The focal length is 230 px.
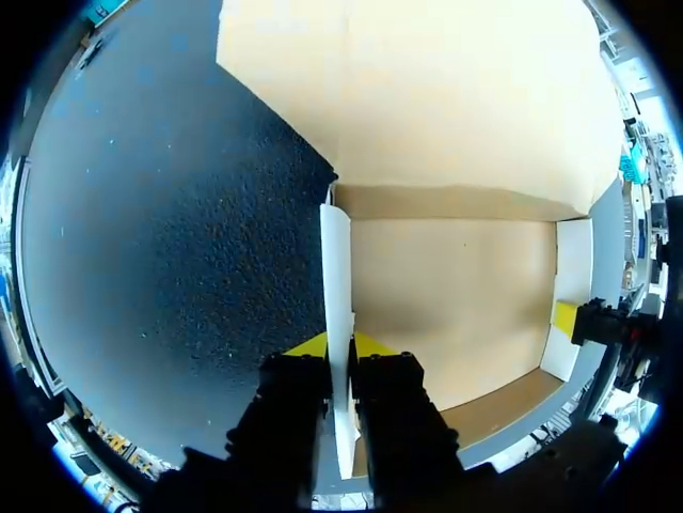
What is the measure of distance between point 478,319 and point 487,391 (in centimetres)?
7.6

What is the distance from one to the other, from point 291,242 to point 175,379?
0.400 ft

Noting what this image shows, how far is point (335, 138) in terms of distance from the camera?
102mm

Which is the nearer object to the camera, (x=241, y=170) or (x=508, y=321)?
(x=241, y=170)

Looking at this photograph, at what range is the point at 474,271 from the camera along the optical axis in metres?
0.113

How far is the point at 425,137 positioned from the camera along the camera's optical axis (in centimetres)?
10.5

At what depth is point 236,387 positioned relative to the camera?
102 millimetres

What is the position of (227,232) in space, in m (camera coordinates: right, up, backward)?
(-0.056, 0.009, -0.099)

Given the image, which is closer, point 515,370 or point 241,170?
point 241,170

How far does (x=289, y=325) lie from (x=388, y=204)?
0.076 metres

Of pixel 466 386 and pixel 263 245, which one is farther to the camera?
pixel 466 386

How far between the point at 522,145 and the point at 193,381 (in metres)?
0.270

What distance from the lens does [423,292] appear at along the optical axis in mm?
111

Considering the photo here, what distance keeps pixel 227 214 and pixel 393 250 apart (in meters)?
0.083

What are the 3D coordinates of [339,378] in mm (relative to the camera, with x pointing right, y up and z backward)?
(-1, -51, -79)

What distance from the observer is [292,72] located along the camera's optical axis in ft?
0.315

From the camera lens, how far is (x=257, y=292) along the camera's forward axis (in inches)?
3.99

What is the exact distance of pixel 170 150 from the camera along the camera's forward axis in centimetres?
9.1

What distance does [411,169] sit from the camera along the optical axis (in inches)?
4.12

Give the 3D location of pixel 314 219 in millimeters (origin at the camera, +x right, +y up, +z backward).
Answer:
(-13, 15, -103)

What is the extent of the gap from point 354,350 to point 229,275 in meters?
0.068
